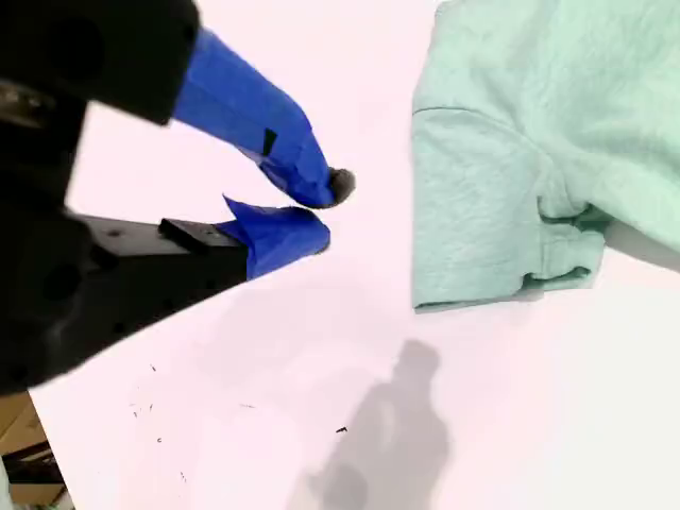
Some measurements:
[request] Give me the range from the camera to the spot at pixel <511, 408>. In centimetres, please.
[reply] Approx. 12.6 centimetres
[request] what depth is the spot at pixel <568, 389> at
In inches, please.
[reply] Approx. 4.7 inches
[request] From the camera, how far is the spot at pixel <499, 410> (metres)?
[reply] Approx. 0.128 metres
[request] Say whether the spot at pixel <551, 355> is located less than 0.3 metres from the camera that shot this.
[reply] Yes
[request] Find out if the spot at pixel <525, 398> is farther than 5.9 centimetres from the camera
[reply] Yes
